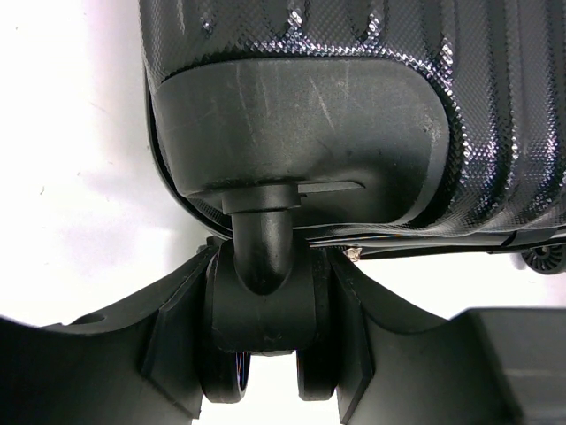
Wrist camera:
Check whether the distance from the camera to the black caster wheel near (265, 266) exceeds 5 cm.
yes
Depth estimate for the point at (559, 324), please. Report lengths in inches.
1.3
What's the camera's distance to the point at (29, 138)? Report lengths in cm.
25.7
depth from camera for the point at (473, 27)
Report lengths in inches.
3.2
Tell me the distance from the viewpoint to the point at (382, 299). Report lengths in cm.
8.7
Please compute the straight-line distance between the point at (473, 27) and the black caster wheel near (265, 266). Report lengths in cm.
7.7
